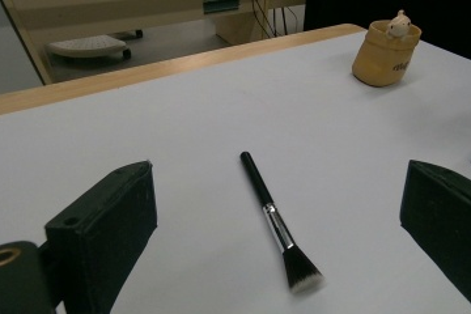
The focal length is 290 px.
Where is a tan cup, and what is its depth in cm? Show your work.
Position in the image: (382, 60)
Edge pixels: (363, 42), (409, 62)
Size in pixels = √((409 - 363)² + (62 - 42)²) = 50 px
Real size ≈ 7.4 cm
Depth = focal length · real size / size in pixels = 290 · 7.4 / 50 = 42.9 cm
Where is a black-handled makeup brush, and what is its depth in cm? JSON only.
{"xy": [305, 278], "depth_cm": 20.7}
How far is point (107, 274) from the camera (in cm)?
6.8
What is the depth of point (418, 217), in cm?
9.0
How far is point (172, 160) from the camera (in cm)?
30.3
